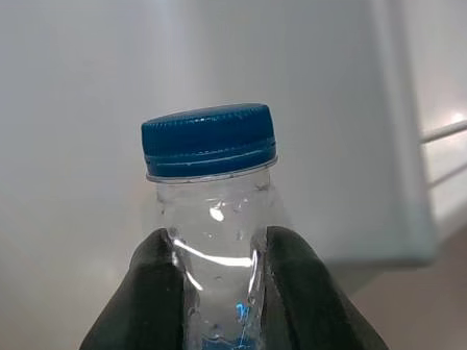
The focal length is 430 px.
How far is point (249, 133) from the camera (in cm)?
8.4
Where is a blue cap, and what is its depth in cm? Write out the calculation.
Location: (211, 140)
Edges: (143, 152), (273, 133)
Apparent size = √((273 − 143)² + (152 − 133)²) = 131 px
Physical size ≈ 2.7 cm
Depth = focal length × physical size / apparent size = 430 × 2.7 / 131 = 8.9 cm
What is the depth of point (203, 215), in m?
0.090
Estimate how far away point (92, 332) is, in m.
0.069
